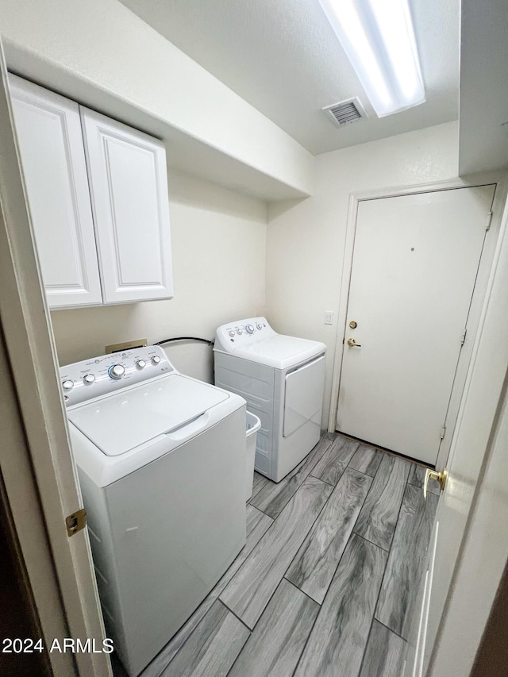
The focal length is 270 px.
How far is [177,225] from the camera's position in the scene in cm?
185

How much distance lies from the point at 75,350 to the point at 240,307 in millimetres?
1372

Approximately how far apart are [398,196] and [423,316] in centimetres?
90

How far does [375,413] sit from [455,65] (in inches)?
87.1

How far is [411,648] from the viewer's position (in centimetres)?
96

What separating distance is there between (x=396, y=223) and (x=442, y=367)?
1122 mm

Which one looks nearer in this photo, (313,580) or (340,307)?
(313,580)

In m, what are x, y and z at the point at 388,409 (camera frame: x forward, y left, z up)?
(2.27, -1.14, -0.60)

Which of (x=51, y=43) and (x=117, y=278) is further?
(x=117, y=278)

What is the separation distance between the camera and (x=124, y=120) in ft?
3.88

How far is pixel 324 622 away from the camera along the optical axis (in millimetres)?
1194

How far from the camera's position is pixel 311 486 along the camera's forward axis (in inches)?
76.6

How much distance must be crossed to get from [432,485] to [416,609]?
1083 millimetres

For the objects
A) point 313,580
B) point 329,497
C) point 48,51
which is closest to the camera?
point 48,51

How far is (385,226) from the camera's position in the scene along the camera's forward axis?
2049 mm

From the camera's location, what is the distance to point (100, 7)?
0.95 meters

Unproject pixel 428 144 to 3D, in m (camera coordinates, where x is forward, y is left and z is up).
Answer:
(1.80, -1.17, 1.31)

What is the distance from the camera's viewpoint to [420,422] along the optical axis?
214 centimetres

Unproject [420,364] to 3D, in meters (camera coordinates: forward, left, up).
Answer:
(2.07, -1.28, -0.20)

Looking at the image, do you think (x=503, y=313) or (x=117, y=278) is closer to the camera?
(x=503, y=313)

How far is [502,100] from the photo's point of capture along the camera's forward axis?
94 centimetres

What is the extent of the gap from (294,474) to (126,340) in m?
1.56

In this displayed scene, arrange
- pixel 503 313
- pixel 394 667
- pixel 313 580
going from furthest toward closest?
pixel 313 580
pixel 394 667
pixel 503 313
